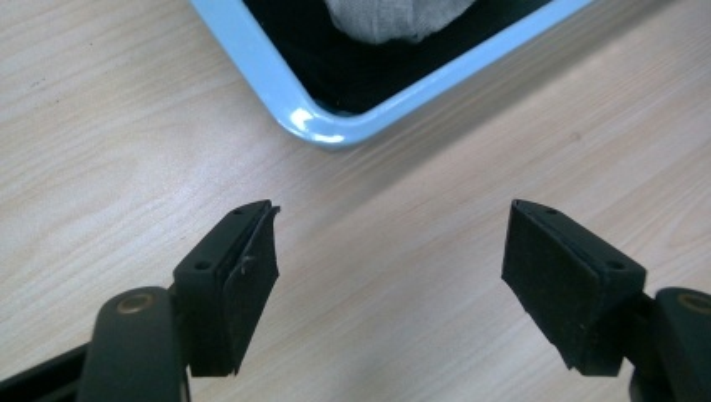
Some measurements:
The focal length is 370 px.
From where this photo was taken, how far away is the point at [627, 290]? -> 66 millimetres
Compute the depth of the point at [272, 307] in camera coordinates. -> 171 millimetres
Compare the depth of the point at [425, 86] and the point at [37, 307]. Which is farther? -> the point at [37, 307]
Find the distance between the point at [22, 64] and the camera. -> 158 millimetres
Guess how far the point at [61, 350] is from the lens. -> 158 millimetres
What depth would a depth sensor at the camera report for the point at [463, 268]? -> 185 millimetres
